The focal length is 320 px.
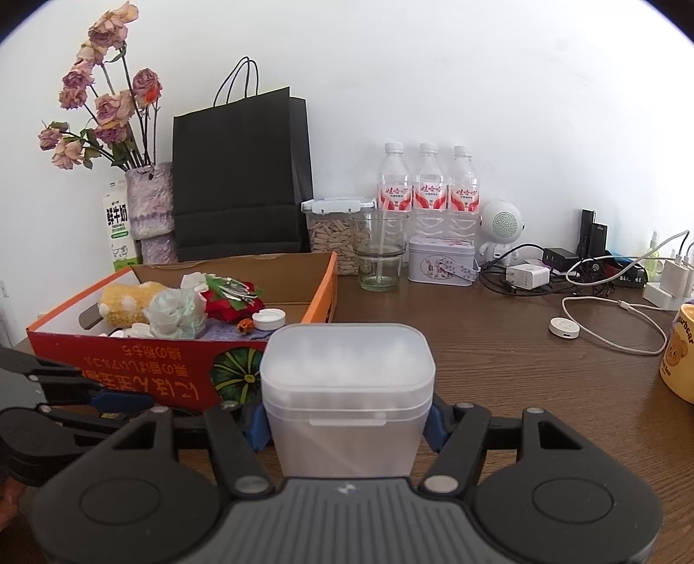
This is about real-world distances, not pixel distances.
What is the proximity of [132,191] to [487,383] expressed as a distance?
0.680 m

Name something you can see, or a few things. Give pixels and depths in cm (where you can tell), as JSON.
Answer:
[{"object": "glass", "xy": [379, 251]}, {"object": "translucent white plastic container", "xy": [347, 390], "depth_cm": 9.5}, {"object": "black paper bag", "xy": [238, 173], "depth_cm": 49.3}, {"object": "yellow mug", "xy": [681, 352]}]

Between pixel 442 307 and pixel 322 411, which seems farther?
pixel 442 307

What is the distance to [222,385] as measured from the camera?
0.707 ft

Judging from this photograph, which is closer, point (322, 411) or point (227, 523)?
point (227, 523)

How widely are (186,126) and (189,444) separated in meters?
0.606

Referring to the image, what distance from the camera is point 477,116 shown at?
495 millimetres

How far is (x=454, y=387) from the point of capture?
259 millimetres

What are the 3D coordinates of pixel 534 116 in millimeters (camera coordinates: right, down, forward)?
(368, -389, 470)

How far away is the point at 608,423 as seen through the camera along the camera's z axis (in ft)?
0.621

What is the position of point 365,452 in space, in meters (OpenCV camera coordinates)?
(0.006, 0.048, 0.104)

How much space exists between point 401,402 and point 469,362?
222 mm

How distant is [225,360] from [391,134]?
521 mm

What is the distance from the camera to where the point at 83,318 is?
1.016 ft

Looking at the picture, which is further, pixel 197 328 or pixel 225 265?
pixel 225 265

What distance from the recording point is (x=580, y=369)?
263 mm

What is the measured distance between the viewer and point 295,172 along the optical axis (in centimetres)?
48.6

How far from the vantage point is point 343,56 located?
0.478 metres
